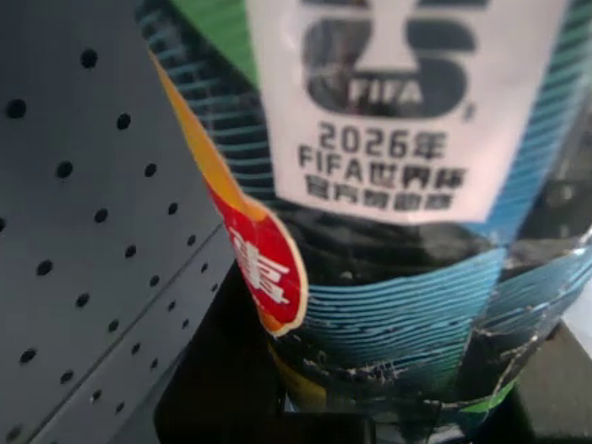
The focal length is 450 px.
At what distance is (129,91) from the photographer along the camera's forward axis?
0.489ft

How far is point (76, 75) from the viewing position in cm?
13.1

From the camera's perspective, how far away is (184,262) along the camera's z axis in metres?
0.215

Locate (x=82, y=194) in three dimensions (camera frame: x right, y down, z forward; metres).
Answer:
(-0.069, -0.009, 0.151)

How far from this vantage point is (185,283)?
224mm

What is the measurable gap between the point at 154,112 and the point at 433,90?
14.1cm

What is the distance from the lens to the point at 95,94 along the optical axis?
0.457 ft

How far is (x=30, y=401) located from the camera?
0.171m

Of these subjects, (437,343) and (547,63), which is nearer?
(547,63)

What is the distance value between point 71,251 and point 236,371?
0.338 feet

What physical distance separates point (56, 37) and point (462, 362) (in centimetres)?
12.7

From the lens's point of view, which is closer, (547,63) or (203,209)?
(547,63)

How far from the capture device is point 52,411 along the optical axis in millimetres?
184

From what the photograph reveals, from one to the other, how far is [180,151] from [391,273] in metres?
0.146

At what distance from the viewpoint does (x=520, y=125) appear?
3.8 centimetres

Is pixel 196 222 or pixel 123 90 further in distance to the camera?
pixel 196 222

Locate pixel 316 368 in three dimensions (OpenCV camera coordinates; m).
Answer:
(0.003, 0.023, 0.069)
